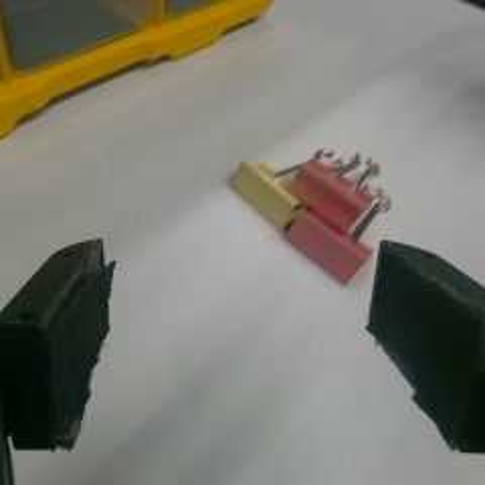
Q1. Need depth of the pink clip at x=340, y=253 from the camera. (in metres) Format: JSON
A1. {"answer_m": 0.228}

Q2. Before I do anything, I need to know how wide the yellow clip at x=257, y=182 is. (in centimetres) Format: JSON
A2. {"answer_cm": 2.1}

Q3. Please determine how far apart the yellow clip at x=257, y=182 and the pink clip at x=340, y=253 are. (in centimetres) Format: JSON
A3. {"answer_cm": 6.1}

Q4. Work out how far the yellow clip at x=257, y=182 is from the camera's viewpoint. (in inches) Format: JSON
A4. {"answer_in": 9.9}

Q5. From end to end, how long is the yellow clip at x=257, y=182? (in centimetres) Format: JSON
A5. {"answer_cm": 4.3}

